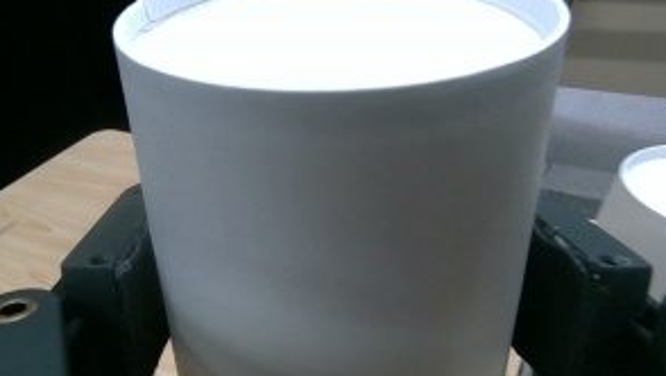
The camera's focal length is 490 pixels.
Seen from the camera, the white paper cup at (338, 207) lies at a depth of 5.2 cm.
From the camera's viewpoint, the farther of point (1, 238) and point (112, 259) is point (1, 238).
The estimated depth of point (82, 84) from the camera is 136.0 cm.
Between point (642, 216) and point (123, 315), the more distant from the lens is point (642, 216).
